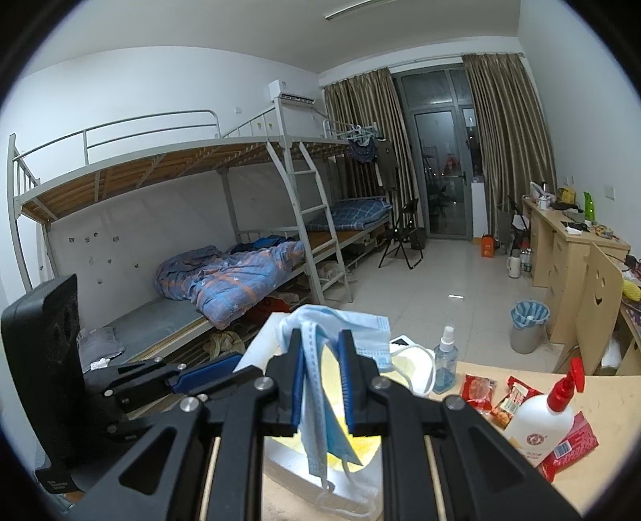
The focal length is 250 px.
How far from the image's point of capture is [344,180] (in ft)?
12.396

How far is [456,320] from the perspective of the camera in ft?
5.280

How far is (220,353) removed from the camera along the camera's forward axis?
1569mm

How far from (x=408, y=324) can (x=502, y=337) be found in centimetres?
72.5

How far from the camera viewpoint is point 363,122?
3.133 metres

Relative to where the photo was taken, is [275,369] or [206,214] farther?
[206,214]

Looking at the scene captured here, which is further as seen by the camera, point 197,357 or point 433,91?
point 433,91

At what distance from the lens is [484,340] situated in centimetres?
133.3

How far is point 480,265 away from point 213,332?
266.7 cm

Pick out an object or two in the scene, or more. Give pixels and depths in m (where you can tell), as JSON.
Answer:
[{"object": "red box", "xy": [569, 445]}, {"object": "light blue face mask", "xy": [321, 405], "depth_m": 0.103}, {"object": "clear spray bottle", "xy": [445, 361]}]

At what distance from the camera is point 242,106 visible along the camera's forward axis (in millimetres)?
2325

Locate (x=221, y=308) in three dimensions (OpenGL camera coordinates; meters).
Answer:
(-0.532, -0.190, -1.238)

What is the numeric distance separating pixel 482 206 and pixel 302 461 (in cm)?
353.9

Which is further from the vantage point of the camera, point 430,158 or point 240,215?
point 430,158

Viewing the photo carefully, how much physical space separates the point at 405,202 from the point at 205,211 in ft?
8.748

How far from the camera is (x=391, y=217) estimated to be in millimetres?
3451

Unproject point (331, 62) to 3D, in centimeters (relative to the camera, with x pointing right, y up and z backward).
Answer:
(17.3, 329.0, -278.7)

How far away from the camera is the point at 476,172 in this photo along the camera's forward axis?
2.659m
